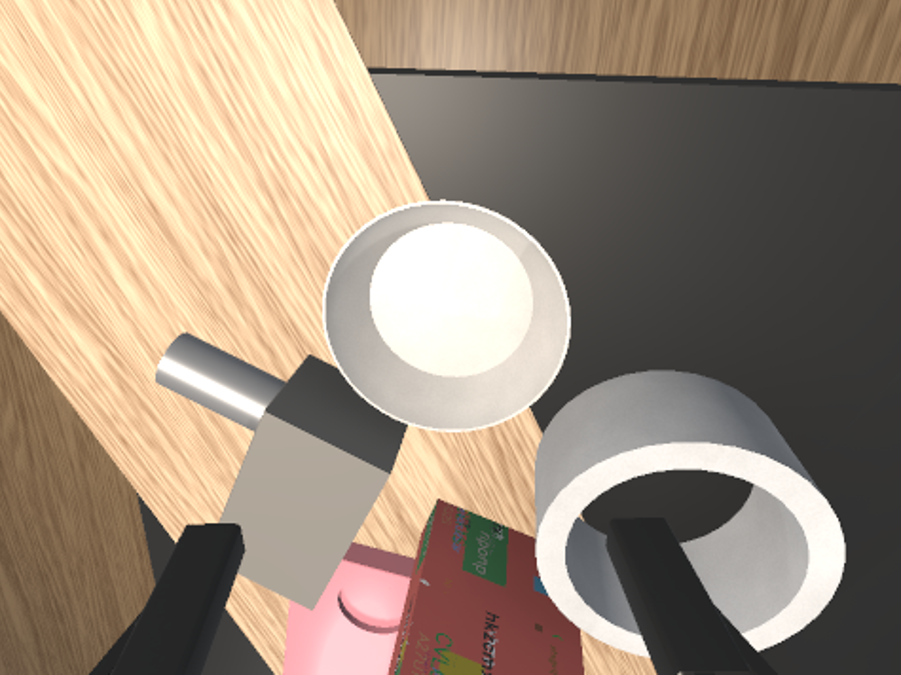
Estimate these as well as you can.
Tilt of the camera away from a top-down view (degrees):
25
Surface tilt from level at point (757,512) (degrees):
90
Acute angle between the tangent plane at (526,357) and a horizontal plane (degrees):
60
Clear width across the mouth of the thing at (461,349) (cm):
8.5
